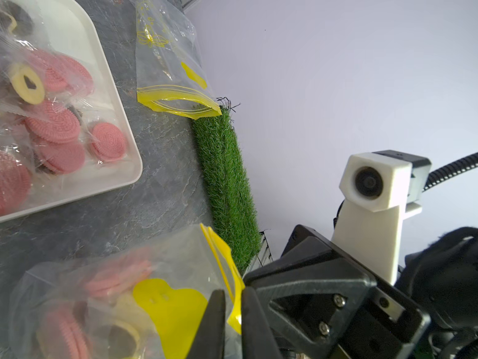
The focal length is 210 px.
Question: How much farther forward along the gripper's pointing direction is the ziploc bag at (x=174, y=89) than the fingertips? Reply in plain English.
Answer: The along-axis distance from the fingertips to the ziploc bag at (x=174, y=89) works out to 31.9 cm.

Question: Fingertips to the white tray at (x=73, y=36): how far? Reply in plain English.
Answer: The white tray is located 33.4 cm from the end effector's fingertips.

Question: distance left right from fingers to the ziploc bag at (x=174, y=89)? Reply in plain English.
Answer: Lining my fingers up with the ziploc bag at (x=174, y=89) takes a sideways move of 9.2 cm to the left.

